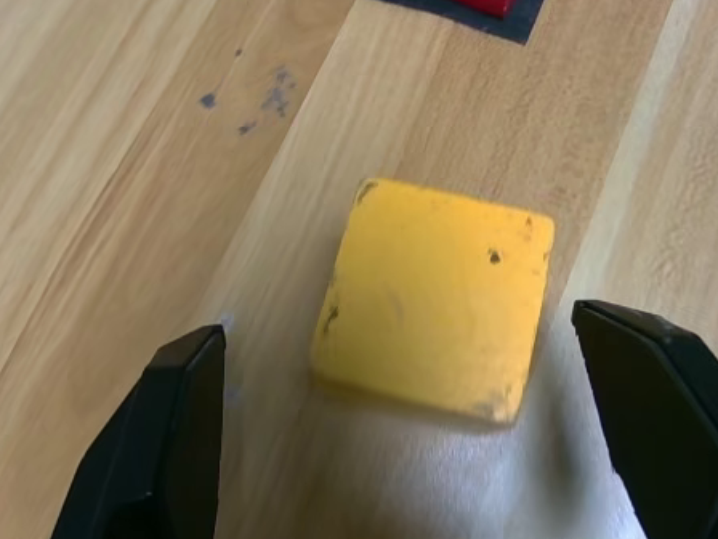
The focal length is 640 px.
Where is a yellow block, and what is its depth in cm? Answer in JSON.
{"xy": [431, 305], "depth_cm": 12.0}
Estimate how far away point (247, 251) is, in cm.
16.0
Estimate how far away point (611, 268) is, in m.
0.15
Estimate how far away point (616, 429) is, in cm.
10.9
